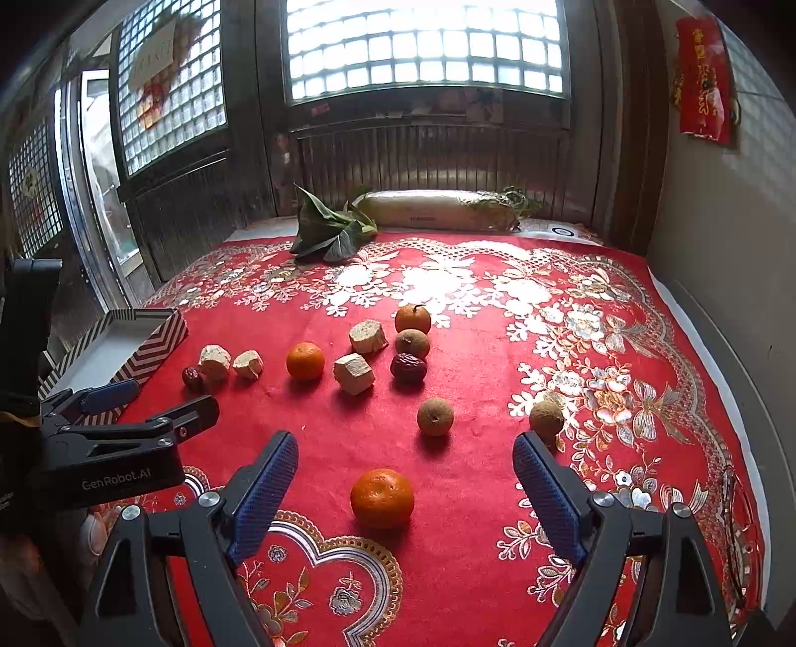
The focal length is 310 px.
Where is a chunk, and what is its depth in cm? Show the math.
Location: (354, 376)
Endpoints: (342, 357), (364, 390)
Apparent size = √((364 − 342)² + (390 − 357)²) = 40 px
Real size ≈ 2.9 cm
Depth = focal length × real size ÷ apparent size = 310 × 2.9 ÷ 40 = 22.5 cm
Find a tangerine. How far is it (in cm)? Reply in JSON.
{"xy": [382, 497], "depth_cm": 14.2}
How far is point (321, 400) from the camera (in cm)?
23.0
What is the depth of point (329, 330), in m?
0.30
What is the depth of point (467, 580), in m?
0.12
